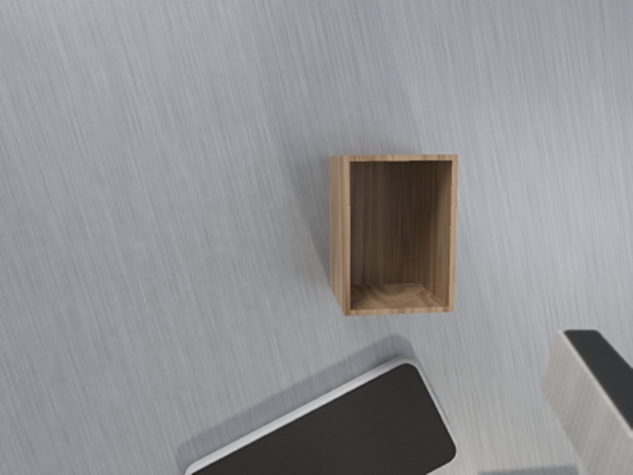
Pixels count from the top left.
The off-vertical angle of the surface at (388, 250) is 90°.
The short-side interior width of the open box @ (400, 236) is 48 millimeters.
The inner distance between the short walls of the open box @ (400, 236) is 70 millimeters.
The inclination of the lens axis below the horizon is 80°.
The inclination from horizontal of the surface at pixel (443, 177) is 90°.
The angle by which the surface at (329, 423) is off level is 0°.
